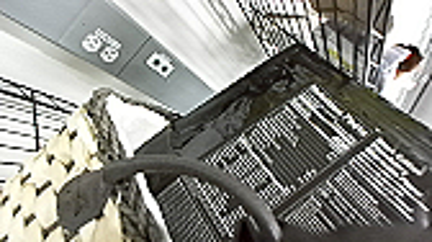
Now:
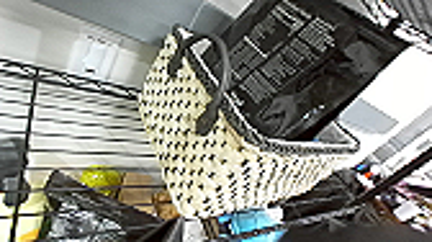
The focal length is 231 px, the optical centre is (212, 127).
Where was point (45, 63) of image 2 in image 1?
out of view
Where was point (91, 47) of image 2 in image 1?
out of view
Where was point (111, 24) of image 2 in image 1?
out of view
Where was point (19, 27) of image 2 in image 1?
out of view
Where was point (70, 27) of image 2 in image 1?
out of view
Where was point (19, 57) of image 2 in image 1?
out of view
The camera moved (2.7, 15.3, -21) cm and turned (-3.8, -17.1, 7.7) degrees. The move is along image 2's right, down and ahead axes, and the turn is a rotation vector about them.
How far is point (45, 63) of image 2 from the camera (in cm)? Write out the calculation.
Match in image 1: out of view, so can't triangulate
Depth ≈ 45.9 cm
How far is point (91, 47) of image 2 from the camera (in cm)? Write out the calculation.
Match in image 1: out of view, so can't triangulate
Depth ≈ 46.9 cm
